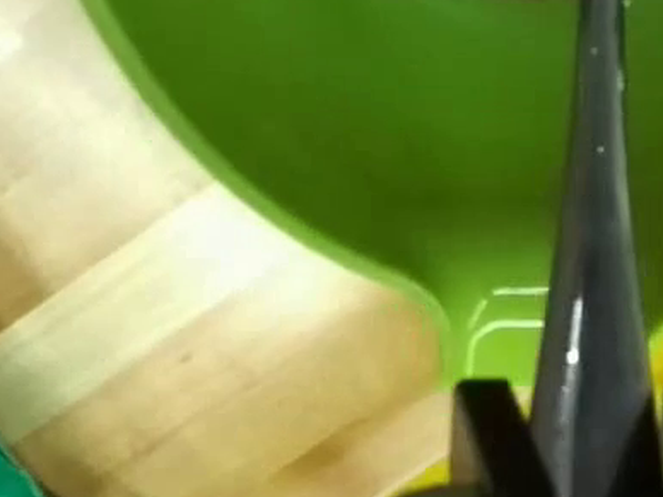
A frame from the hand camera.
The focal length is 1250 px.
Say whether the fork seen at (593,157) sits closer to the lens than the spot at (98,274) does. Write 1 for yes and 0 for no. 1
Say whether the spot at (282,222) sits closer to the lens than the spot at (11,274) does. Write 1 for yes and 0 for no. 1
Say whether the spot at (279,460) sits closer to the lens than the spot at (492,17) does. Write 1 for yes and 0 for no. 0
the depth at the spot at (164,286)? It's roughly 11.6 in from the lens.
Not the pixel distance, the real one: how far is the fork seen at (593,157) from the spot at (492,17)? The distance is about 3.8 in.
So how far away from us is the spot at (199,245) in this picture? Around 11.5 in.
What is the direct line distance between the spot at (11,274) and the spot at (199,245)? Best guess: 1.7 in.
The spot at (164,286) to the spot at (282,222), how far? Estimated: 4.4 in.
